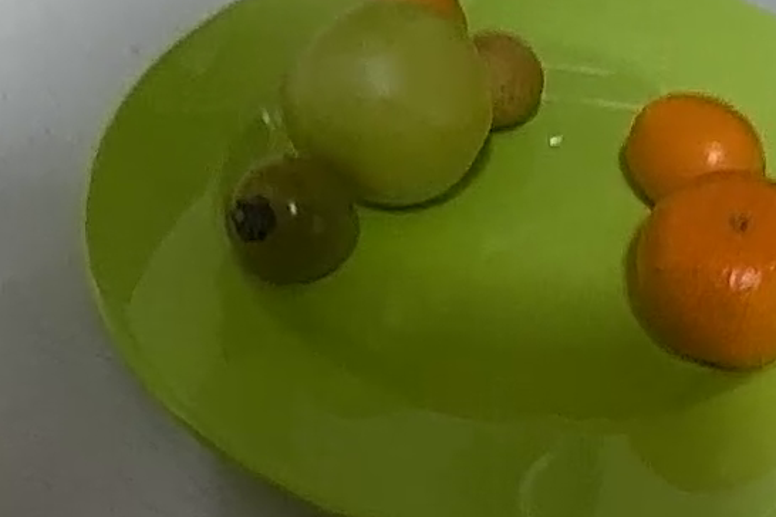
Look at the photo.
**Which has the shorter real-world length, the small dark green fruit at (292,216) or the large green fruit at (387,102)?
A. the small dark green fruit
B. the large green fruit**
A. the small dark green fruit

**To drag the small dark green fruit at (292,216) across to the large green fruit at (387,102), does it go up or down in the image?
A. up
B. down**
A. up

